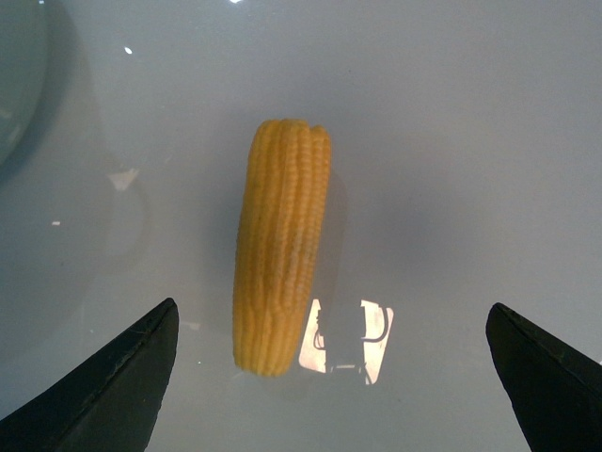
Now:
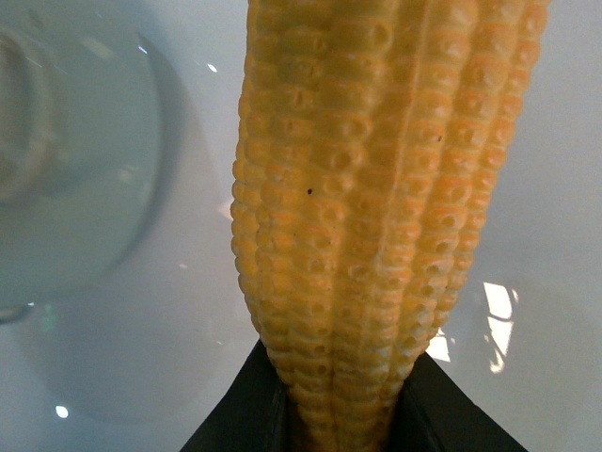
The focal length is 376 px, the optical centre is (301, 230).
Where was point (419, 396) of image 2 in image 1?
on the gripper
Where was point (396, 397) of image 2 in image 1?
on the gripper
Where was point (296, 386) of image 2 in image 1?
moved
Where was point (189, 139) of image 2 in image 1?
[61, 70]
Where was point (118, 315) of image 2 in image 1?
out of view
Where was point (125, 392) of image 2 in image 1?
out of view
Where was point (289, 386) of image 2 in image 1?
on the gripper
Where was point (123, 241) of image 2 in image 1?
out of view
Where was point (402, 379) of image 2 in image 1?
on the gripper
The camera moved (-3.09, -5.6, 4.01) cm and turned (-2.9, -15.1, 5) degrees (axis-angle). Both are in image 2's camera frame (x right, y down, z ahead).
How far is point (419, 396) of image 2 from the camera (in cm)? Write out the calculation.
In image 1: it moves with the camera, so can't triangulate
Depth ≈ 6.5 cm
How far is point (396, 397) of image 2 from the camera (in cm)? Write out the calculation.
In image 1: it moves with the camera, so can't triangulate
Depth ≈ 7.1 cm
